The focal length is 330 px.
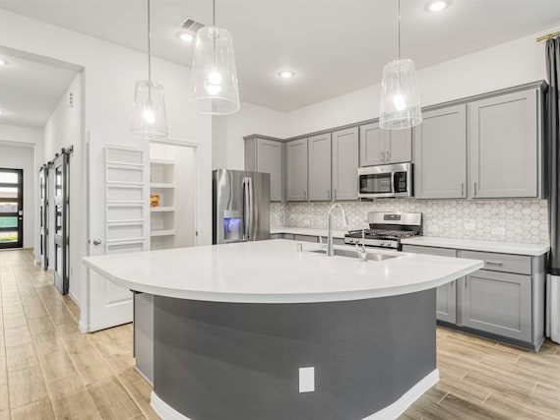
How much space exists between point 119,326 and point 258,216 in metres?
2.16

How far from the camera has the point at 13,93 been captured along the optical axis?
210 inches

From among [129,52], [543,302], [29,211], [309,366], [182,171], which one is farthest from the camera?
[29,211]

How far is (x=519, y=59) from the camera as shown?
329 cm

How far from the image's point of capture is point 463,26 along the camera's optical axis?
10.1 ft

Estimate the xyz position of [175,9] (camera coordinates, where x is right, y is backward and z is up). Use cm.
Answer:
(-91, -294, 177)

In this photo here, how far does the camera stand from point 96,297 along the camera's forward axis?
3.44m

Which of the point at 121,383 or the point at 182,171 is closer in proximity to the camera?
the point at 121,383

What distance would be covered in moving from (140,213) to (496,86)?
4.11 m

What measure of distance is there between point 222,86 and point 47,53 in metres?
2.54

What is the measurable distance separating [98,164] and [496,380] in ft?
13.1

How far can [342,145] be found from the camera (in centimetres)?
461

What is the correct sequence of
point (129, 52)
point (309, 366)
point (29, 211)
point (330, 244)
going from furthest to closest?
point (29, 211)
point (129, 52)
point (330, 244)
point (309, 366)

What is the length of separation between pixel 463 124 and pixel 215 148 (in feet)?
11.1

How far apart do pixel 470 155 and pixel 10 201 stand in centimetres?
1094

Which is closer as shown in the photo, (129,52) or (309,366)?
(309,366)

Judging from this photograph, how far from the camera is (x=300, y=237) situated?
15.7 ft

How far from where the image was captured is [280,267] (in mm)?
1903

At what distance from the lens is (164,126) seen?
240 centimetres

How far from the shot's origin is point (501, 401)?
2.09 m

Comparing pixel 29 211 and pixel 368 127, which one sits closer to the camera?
pixel 368 127

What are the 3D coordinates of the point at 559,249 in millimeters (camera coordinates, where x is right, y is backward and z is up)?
(2514, -2896, -354)

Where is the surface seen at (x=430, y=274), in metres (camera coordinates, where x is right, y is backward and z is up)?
(0.76, -1.64, -0.33)
